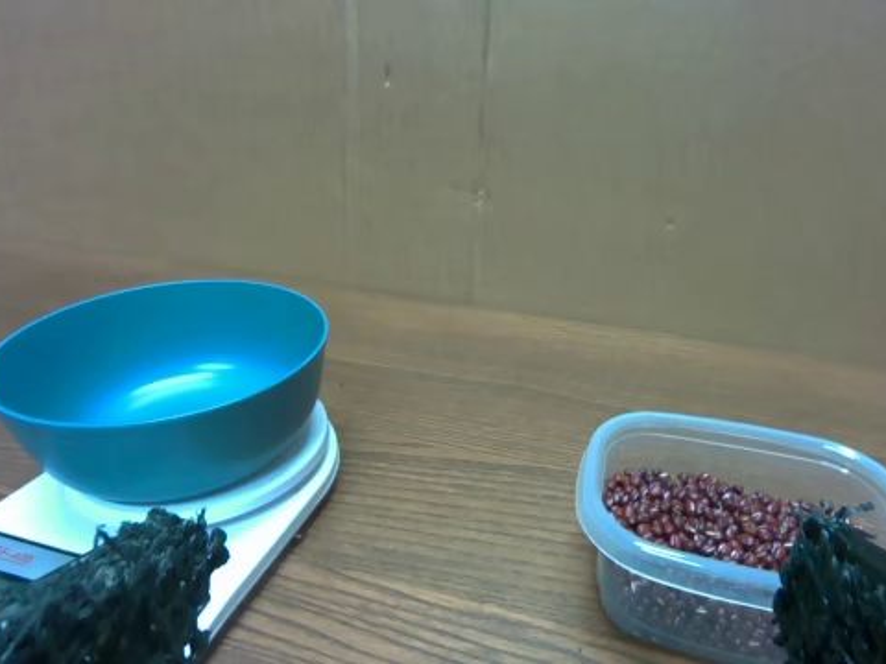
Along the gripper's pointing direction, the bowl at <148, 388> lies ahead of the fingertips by 25.9 centimeters.
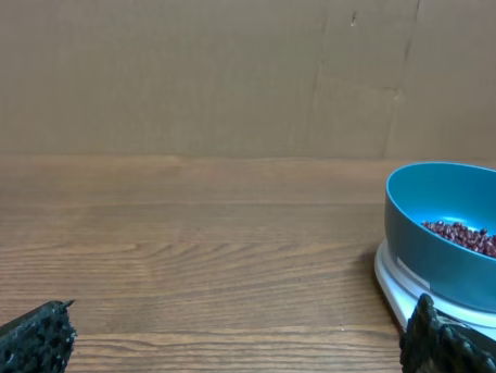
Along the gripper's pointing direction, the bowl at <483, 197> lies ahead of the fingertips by 26.0 centimeters.
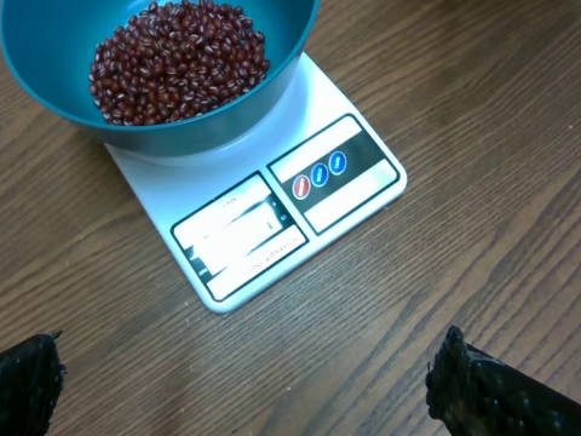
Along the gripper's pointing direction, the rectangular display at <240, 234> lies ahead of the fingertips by 14.5 centimeters.
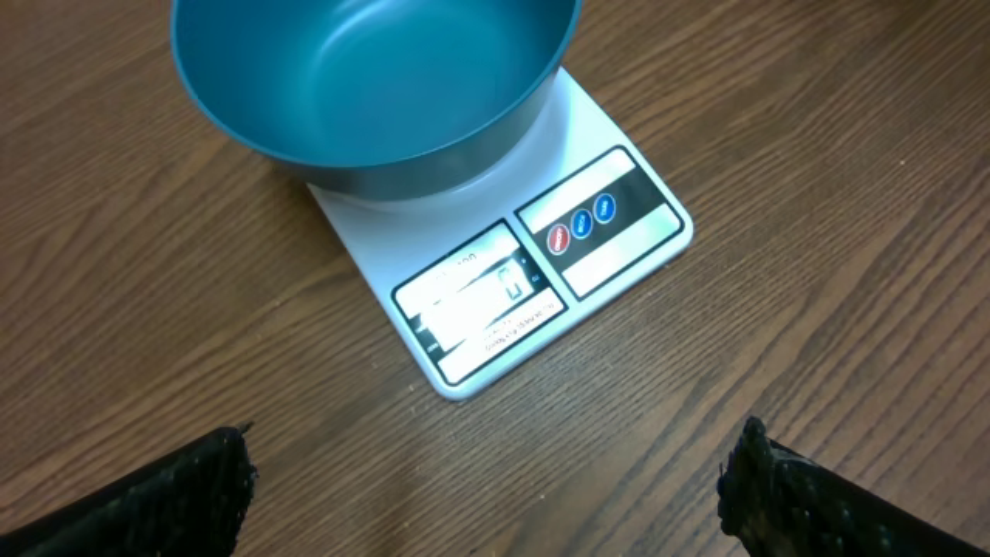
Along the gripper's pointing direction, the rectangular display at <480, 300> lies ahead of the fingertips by 14.3 centimeters.
